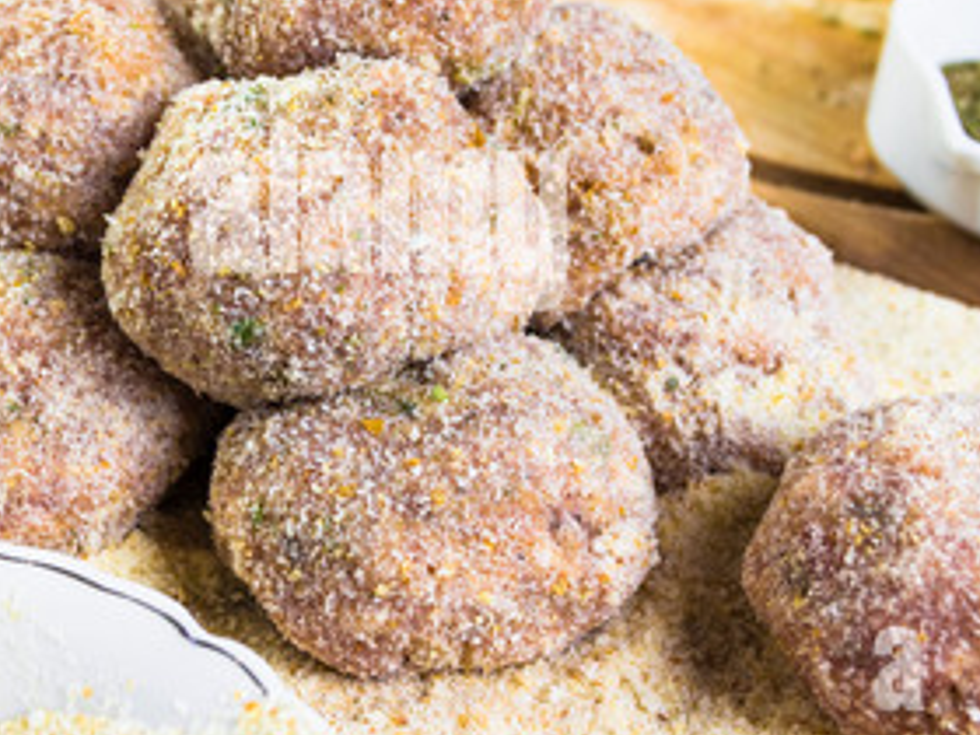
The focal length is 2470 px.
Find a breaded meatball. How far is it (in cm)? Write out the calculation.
Pixel: (320, 232)
Edge pixels: (106, 264), (540, 204)
Apparent size = √((540 - 106)² + (264 - 204)²) = 438 px
Physical size ≈ 6.7 cm
Depth = focal length · physical size / apparent size = 2470 · 6.7 / 438 = 37.8 cm
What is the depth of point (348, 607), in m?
0.374
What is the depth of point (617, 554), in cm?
38.0
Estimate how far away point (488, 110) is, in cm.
39.9
